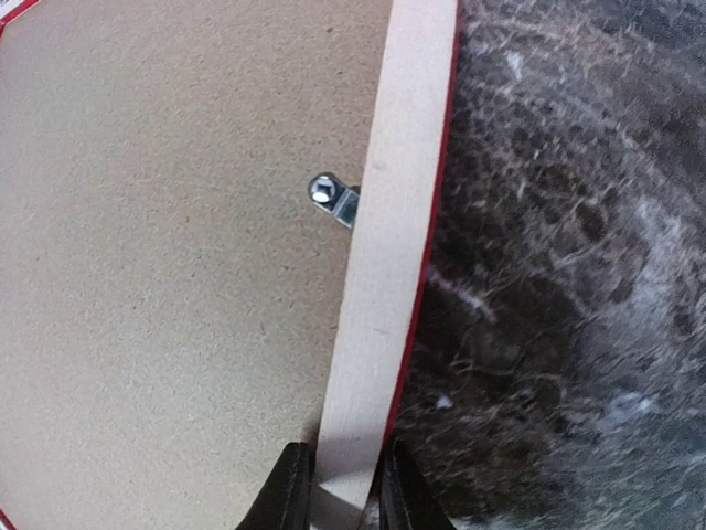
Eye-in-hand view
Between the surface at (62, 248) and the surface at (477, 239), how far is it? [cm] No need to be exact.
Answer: Around 15 cm, point to point.
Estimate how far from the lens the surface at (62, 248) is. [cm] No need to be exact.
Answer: The depth is 12 cm.
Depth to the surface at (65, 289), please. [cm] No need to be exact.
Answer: Close to 12 cm.
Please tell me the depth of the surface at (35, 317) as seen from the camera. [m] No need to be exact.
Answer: 0.13 m or so.
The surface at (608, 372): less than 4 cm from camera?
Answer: Nope.
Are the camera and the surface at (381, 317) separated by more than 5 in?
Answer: Nope.
